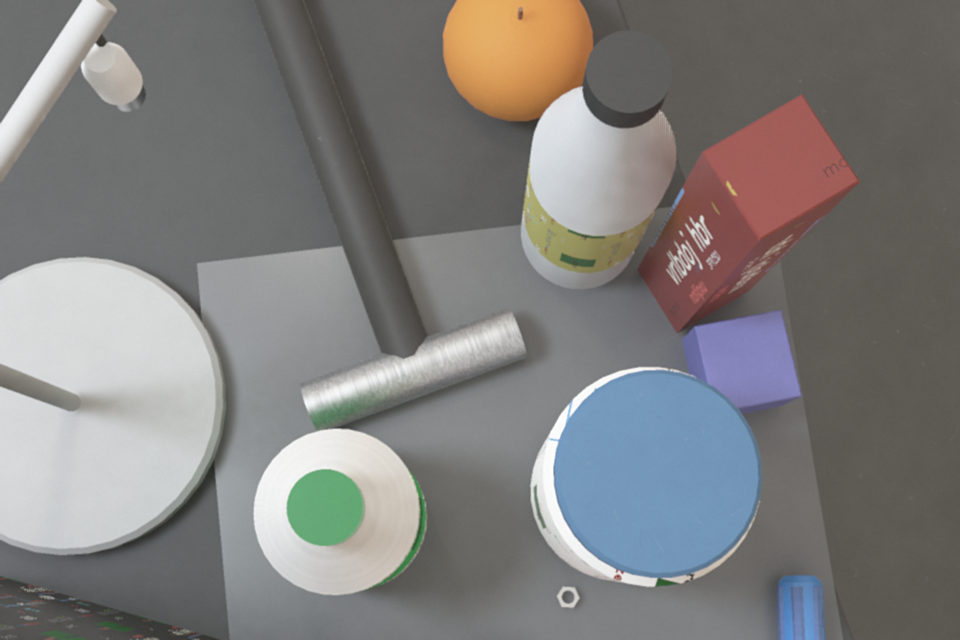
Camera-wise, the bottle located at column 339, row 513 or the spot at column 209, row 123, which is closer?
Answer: the bottle located at column 339, row 513
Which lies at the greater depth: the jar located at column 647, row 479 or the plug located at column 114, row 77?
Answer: the jar
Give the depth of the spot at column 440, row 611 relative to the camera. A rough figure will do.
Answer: 65 cm
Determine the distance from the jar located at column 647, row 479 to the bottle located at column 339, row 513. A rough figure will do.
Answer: 12 cm
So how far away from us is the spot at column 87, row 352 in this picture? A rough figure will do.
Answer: 66 cm
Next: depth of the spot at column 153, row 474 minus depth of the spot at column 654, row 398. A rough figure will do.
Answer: 13 cm
